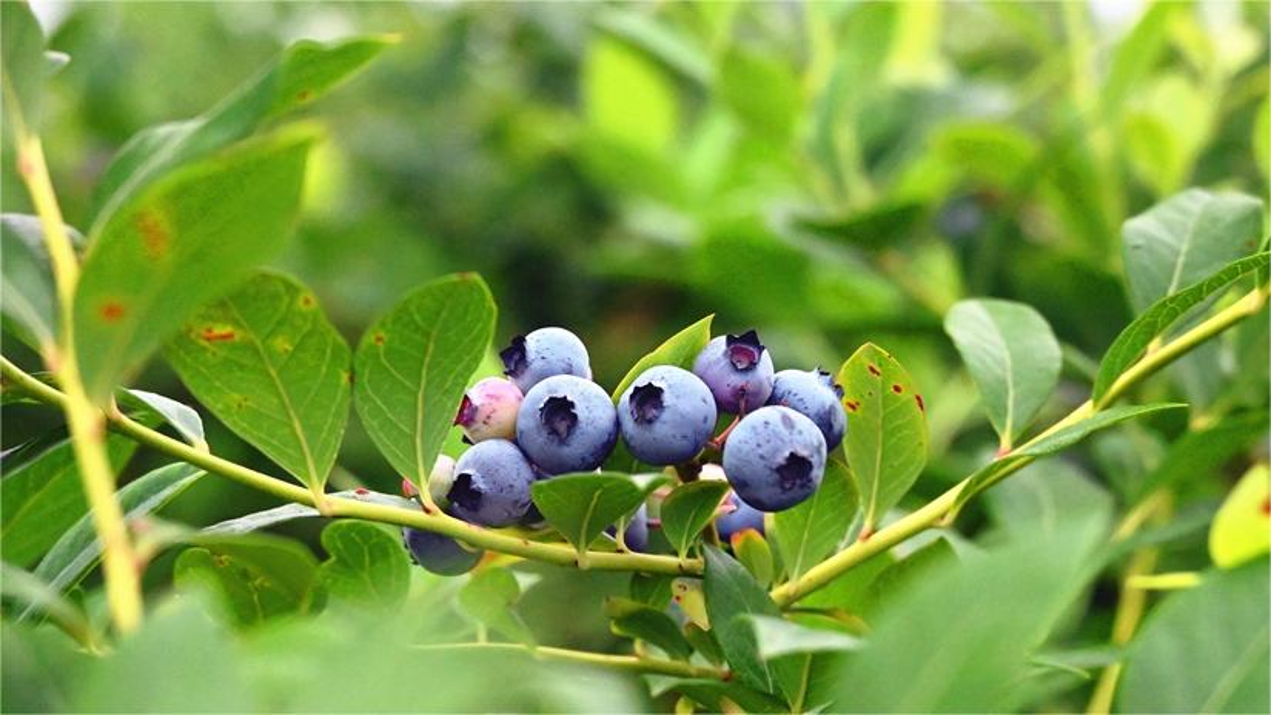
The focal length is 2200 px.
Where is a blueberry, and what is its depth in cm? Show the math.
Position in the image: (775, 458)
Endpoints: (751, 504), (798, 413)
Size in pixels = √((798 - 751)² + (504 - 413)²) = 102 px
True size ≈ 1.4 cm
Distance = focal length × true size / size in pixels = 2200 × 1.4 / 102 = 30.2 cm
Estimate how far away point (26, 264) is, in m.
0.28
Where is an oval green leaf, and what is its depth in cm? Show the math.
Position in the image: (182, 251)
Endpoints: (77, 356), (308, 134)
Size in pixels = √((308 - 77)² + (356 - 134)²) = 320 px
True size ≈ 3.9 cm
Distance = focal length × true size / size in pixels = 2200 × 3.9 / 320 = 26.8 cm
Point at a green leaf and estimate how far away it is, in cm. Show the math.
Position in the image: (231, 119)
Endpoints: (93, 196), (385, 36)
Size in pixels = √((385 - 93)² + (196 - 36)²) = 333 px
True size ≈ 4.7 cm
Distance = focal length × true size / size in pixels = 2200 × 4.7 / 333 = 31.1 cm
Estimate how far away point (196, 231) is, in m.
0.27
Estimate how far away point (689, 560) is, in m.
0.32
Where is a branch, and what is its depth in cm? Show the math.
Position in the image: (80, 402)
Endpoints: (6, 83), (131, 629)
Size in pixels = √((131 - 6)² + (629 - 83)²) = 560 px
True size ≈ 6.9 cm
Distance = focal length × true size / size in pixels = 2200 × 6.9 / 560 = 27.1 cm
